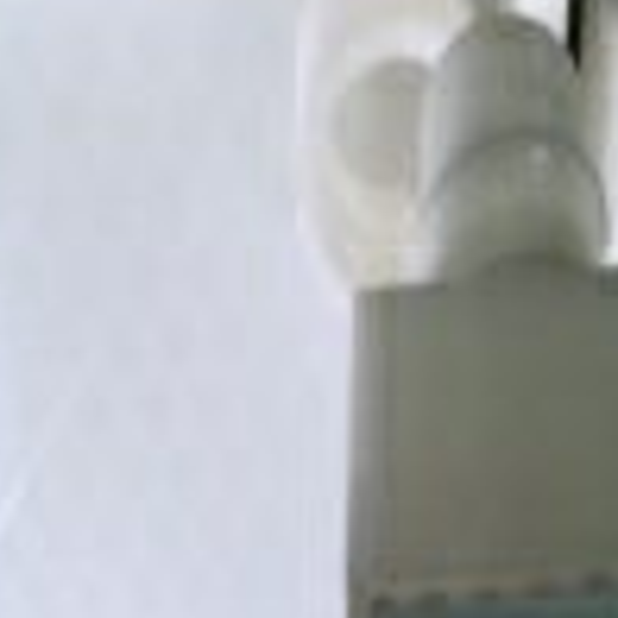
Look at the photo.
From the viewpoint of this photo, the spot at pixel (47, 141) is 18.6 cm away.
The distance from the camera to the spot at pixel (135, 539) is 21.1 cm.
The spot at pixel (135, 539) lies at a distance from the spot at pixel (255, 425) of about 2.9 cm.
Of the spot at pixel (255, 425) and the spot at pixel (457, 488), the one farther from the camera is the spot at pixel (255, 425).
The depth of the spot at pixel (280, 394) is 20.1 cm.
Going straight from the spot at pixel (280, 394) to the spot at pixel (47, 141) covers 5.0 cm.
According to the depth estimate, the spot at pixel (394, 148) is 18.2 cm from the camera.
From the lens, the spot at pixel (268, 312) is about 19.6 cm away.
